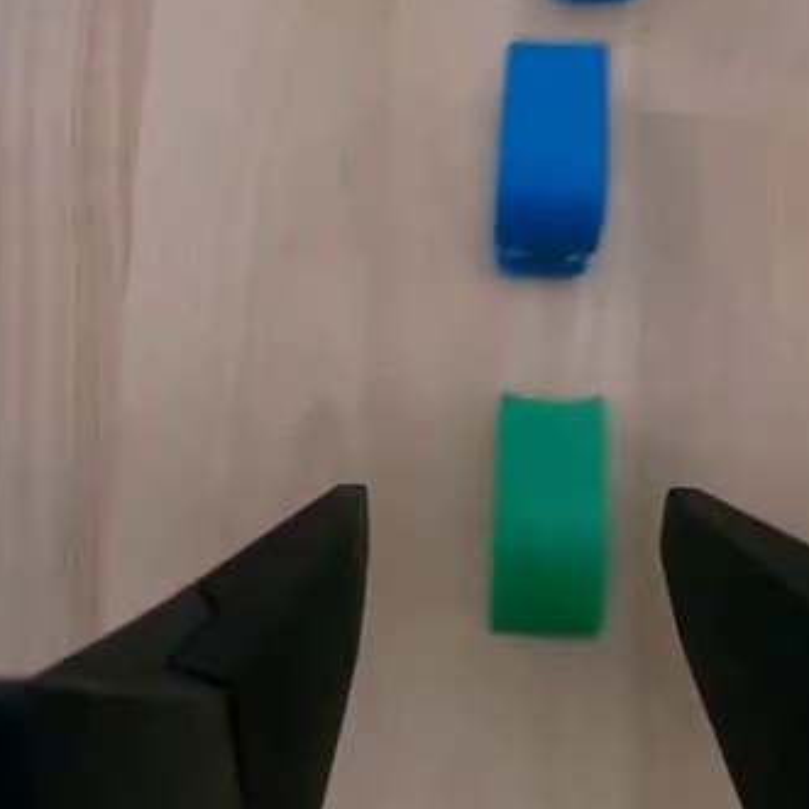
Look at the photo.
What's the grasp width for the green tape roll, in metres? No need to be exact.
around 0.02 meters
How much does the green tape roll measure along its longest side, in metres? No need to be exact.
around 0.04 meters
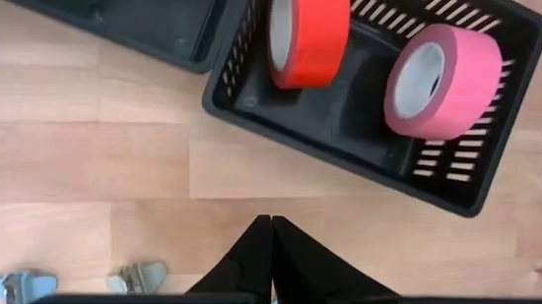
What's the grasp width for the pink tape roll seen at (443,80), in metres? No need to be exact.
around 0.06 meters
